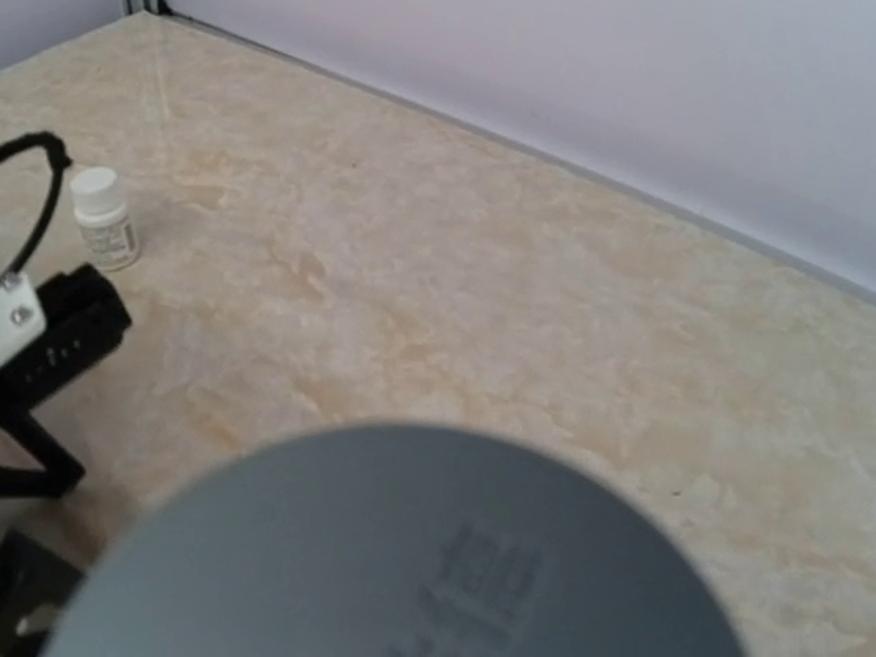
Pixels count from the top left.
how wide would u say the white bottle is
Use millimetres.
roughly 31 millimeters
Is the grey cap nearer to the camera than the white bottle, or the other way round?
the grey cap
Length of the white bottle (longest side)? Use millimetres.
roughly 65 millimeters
